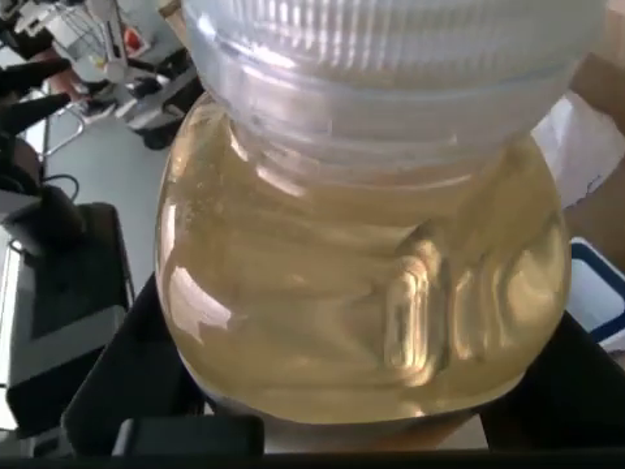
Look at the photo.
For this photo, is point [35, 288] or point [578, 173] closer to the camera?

Point [578, 173].

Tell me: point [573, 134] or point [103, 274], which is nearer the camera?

Point [573, 134].

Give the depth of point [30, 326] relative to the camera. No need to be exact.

19 in.

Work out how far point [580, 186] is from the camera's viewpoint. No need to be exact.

18 in.

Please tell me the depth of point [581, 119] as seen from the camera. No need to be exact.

18 in.

